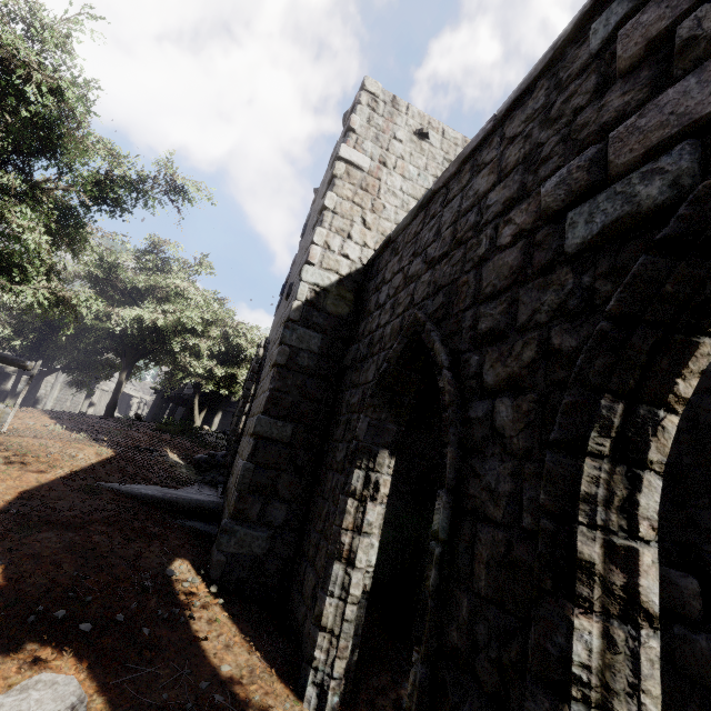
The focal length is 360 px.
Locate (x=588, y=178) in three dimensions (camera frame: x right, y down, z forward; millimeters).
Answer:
(1447, -1102, 2211)

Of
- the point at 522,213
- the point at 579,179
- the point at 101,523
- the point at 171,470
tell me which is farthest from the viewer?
the point at 171,470

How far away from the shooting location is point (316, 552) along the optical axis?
15.6 ft

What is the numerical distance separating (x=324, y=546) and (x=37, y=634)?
2.91m

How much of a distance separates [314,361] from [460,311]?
3582 mm

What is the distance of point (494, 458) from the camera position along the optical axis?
2301mm

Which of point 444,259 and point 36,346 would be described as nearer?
point 444,259

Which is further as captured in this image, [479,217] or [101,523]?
[101,523]

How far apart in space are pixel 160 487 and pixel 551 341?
26.9ft

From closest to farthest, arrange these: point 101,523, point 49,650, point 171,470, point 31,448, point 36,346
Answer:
point 49,650 → point 101,523 → point 31,448 → point 171,470 → point 36,346

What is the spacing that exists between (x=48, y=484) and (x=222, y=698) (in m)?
4.81

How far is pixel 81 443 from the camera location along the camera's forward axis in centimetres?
832

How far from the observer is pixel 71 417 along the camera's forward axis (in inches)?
507

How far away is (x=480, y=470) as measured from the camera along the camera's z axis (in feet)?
7.83

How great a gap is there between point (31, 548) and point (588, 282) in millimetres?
6471

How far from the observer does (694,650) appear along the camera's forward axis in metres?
3.23

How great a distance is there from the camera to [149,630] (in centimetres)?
372

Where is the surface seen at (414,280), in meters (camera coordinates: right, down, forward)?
(0.75, -0.95, 4.51)

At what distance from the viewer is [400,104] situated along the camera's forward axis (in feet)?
27.5

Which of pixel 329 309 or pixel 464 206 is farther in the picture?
pixel 329 309

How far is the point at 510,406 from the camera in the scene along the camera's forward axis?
2318mm

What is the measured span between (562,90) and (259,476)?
19.3 feet

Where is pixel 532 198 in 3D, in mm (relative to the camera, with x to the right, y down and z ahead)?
(1389, -1232, 2787)
